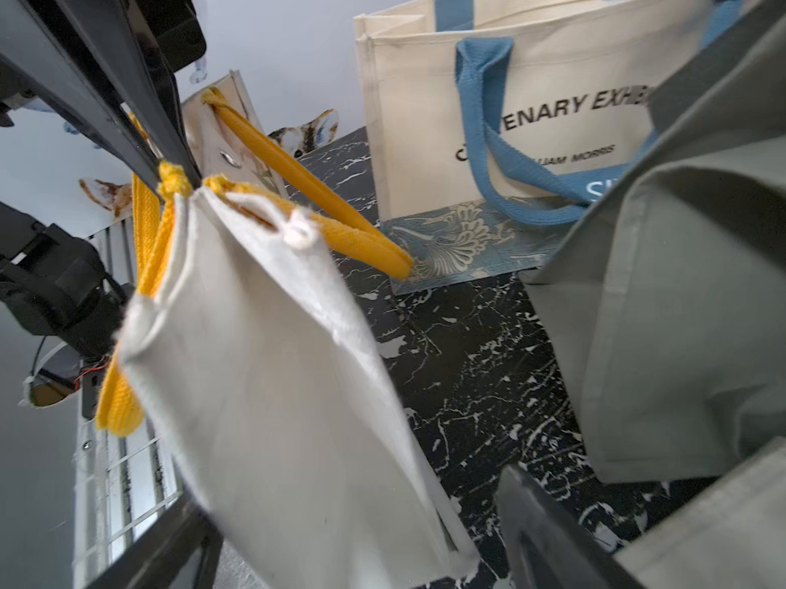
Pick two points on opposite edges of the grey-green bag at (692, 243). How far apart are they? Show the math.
Real size: about 24.4 cm
Edge pixels: (692, 61), (692, 476)
Apparent size = 476 - 61 = 415 px
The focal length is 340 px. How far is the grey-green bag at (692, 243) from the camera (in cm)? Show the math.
Distance from the camera = focal length * real size / apparent size = 340 * 24.4 / 415 = 20.0 cm
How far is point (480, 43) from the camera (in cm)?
22.5
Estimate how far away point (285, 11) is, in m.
0.604
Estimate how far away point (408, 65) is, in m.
0.248
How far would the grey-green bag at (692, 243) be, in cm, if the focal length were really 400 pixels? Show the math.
Distance from the camera = focal length * real size / apparent size = 400 * 24.4 / 415 = 23.5 cm
